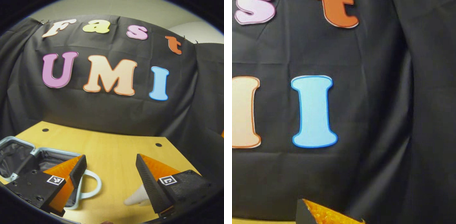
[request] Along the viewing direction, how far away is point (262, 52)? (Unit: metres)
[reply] Point (262, 52) sits about 0.78 meters away.
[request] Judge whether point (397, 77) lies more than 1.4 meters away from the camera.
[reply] No.
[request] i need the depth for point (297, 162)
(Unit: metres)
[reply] It's 0.76 meters away.
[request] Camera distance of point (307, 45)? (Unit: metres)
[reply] Estimated at 0.85 meters.
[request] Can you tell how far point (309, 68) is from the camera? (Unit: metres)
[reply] I'd estimate 0.84 meters.
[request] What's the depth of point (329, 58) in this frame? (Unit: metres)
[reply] The depth is 0.87 meters.
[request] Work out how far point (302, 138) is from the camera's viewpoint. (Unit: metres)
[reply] Looks like 0.78 meters.
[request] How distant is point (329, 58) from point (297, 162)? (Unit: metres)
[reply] The distance is about 0.50 meters.
